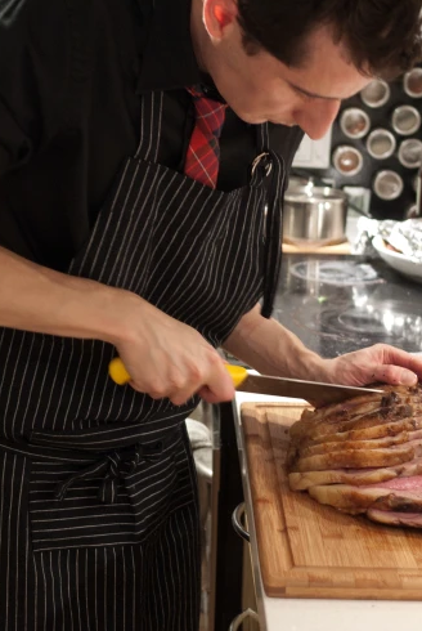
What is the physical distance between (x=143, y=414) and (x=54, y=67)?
50 cm

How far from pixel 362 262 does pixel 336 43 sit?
1.63 metres

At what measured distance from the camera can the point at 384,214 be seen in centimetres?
317

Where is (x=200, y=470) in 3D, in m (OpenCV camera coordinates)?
(-0.03, 0.36, 2.36)

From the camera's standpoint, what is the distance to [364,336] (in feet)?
6.80

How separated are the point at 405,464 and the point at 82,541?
47 cm

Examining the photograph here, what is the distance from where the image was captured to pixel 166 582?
1.57 m

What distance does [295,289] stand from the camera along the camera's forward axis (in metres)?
2.41

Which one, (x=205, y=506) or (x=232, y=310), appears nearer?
(x=232, y=310)

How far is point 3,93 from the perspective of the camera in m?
1.18

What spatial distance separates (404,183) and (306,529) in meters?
2.07

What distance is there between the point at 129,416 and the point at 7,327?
0.21 metres

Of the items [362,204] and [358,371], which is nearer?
[358,371]

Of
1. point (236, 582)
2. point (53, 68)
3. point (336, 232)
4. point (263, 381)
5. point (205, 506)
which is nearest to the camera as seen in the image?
point (53, 68)

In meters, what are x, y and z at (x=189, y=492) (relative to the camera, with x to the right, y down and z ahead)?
(-0.03, 0.28, 1.62)

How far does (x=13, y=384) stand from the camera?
1.39 m

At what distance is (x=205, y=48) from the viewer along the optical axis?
4.27 feet

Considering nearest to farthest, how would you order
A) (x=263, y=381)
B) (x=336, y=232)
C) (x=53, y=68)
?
1. (x=53, y=68)
2. (x=263, y=381)
3. (x=336, y=232)

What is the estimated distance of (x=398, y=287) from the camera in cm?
244

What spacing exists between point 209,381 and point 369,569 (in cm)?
30

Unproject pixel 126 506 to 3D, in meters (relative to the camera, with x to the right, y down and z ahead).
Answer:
(-0.12, 0.27, 1.48)

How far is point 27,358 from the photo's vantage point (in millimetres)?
1385

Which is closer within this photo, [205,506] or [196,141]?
[196,141]
